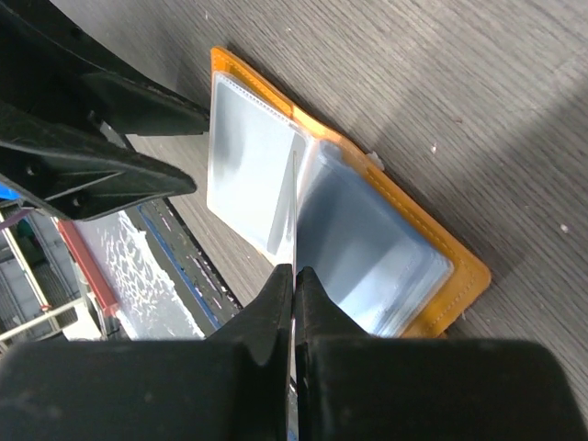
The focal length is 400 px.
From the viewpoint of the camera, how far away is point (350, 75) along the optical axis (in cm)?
14.5

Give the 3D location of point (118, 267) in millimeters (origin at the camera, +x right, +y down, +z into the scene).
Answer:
(-260, 71, 594)

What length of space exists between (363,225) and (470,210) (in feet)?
0.133

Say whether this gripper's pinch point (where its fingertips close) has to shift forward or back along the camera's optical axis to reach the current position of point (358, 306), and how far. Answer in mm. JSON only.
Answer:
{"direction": "forward", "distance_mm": 19}

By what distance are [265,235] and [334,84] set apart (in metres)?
0.095

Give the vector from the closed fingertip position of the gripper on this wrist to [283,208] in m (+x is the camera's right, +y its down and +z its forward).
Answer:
(-0.005, -0.026, 0.045)

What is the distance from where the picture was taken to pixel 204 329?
388 mm

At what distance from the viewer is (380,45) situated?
13.0 centimetres

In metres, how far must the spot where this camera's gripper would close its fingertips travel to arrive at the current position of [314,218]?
0.033

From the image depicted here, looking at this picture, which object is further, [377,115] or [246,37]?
[246,37]

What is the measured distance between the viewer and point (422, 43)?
0.393 feet

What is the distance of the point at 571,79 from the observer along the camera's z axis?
95 mm

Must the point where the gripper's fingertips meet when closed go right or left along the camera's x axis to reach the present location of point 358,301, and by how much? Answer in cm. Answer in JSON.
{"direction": "right", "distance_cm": 2.8}

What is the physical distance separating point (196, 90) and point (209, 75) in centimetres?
2.0

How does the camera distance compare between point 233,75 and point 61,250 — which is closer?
point 233,75

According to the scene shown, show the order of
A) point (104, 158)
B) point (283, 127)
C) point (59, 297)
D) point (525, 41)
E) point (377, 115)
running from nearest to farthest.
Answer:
1. point (525, 41)
2. point (377, 115)
3. point (283, 127)
4. point (104, 158)
5. point (59, 297)

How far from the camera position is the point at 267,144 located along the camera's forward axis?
183mm

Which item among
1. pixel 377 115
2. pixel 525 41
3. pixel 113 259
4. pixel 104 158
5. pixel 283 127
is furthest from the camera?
pixel 113 259

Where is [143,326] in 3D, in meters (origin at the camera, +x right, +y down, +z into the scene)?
(-0.240, 0.170, 0.636)

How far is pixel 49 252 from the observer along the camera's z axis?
3.861 metres

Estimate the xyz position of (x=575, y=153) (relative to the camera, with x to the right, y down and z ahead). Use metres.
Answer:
(0.072, -0.017, 0.100)

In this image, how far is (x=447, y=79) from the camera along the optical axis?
0.387ft

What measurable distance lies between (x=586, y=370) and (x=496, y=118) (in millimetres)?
82

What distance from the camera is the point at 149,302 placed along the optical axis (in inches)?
21.10

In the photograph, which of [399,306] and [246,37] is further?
[246,37]

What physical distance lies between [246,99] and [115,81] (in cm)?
7.7

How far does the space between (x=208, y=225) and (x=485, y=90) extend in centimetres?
22.3
